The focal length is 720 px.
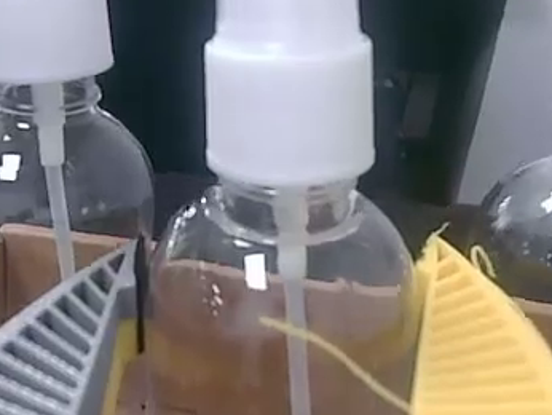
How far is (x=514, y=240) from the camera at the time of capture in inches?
5.28

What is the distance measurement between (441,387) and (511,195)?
0.05 meters

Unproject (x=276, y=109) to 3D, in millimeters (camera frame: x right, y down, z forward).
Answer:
(0, -13, 95)

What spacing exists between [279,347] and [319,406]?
0.46 inches

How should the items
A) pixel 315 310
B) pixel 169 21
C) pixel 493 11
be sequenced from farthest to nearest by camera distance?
pixel 493 11
pixel 169 21
pixel 315 310

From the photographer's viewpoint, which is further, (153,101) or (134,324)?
(153,101)

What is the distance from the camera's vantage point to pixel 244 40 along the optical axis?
0.310 ft

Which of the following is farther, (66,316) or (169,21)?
(169,21)

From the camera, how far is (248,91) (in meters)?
0.10

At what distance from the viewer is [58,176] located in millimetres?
135

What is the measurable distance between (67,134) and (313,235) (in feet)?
0.19

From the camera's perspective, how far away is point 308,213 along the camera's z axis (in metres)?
0.10

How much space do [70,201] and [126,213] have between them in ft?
0.04

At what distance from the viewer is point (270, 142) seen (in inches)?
3.80

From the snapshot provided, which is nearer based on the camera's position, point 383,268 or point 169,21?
point 383,268

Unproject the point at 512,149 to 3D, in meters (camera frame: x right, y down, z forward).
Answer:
(0.531, -0.133, 1.669)

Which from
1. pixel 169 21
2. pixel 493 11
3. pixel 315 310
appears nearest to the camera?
pixel 315 310

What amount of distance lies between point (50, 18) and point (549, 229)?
0.310 ft

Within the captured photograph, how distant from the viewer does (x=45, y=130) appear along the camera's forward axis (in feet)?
0.43

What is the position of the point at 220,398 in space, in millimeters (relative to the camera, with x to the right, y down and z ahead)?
(-8, 29, 114)

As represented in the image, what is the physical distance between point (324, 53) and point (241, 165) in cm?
1.9

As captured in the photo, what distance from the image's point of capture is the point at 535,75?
61.97 inches

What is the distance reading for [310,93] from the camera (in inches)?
3.71
